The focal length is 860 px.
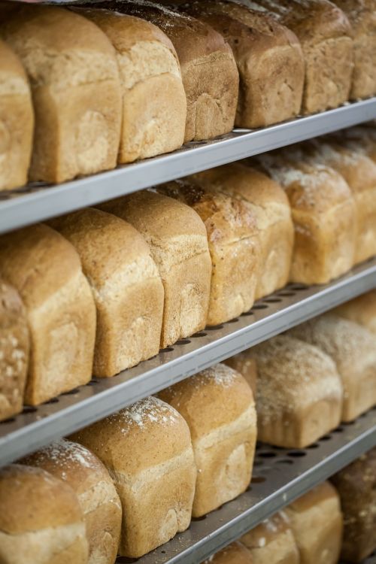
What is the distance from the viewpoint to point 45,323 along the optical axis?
1773 millimetres

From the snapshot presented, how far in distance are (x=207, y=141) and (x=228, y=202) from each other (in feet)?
0.84

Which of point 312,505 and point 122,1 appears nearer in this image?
point 122,1

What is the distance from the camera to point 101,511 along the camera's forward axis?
1.96m

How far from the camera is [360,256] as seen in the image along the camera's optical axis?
2.87 meters

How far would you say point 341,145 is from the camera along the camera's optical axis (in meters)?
2.96

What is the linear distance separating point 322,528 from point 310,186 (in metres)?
1.08

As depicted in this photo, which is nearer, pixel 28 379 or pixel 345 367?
pixel 28 379

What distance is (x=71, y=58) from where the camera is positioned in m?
1.72

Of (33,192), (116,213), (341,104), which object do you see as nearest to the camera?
(33,192)

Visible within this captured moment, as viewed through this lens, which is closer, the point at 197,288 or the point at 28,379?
the point at 28,379

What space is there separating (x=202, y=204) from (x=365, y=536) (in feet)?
4.43

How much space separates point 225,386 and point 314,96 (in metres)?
0.88

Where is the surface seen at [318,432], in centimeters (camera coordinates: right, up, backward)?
(42, -49, -277)

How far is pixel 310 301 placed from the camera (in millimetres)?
2502

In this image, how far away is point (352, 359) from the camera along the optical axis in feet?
9.59

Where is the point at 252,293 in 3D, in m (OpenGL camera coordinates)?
(0.18, -0.03, -2.41)

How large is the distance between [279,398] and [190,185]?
763 millimetres

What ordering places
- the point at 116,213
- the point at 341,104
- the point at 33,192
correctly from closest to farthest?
1. the point at 33,192
2. the point at 116,213
3. the point at 341,104

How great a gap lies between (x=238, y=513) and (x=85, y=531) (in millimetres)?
611

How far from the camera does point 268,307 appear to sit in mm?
2439

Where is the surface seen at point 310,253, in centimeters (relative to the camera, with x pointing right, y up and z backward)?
(38, 9, -264)

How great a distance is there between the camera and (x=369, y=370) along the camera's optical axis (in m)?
2.96
